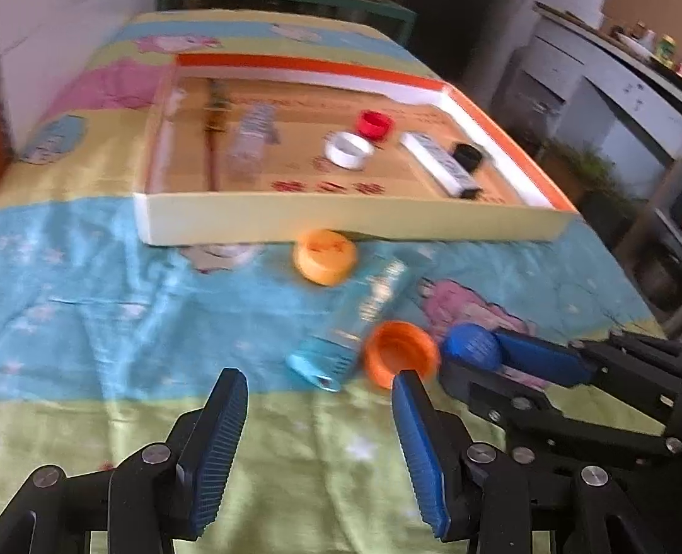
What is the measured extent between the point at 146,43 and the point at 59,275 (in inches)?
16.38

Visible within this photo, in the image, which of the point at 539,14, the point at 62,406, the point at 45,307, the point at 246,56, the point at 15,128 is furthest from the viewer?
the point at 539,14

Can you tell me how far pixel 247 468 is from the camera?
127 mm

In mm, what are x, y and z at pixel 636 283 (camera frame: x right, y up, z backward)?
(1024, -23, -1064)

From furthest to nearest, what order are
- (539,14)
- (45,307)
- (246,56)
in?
(539,14)
(246,56)
(45,307)

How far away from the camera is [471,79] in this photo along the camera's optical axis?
7.474 ft

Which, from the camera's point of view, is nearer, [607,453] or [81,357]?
[607,453]

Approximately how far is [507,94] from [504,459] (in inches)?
71.89

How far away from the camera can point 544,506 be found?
0.06m

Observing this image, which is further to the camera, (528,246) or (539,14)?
(539,14)

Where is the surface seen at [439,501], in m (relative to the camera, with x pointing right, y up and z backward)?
(0.021, -0.046, -0.069)

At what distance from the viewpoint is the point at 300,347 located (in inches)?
6.55

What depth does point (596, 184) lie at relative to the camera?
116.5 cm

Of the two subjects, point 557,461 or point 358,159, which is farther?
point 358,159

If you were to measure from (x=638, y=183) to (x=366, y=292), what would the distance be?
1.57 metres

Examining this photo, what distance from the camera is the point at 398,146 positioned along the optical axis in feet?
1.02

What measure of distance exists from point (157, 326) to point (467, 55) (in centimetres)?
261.9

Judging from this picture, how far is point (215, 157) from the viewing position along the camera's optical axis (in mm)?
244

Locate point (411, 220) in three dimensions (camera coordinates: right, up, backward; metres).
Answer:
(0.041, 0.032, -0.220)

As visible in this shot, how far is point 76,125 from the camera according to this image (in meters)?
0.24

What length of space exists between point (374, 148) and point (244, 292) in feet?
0.58

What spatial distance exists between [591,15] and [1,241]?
2.38 metres

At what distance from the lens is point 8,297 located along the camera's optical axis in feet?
0.45
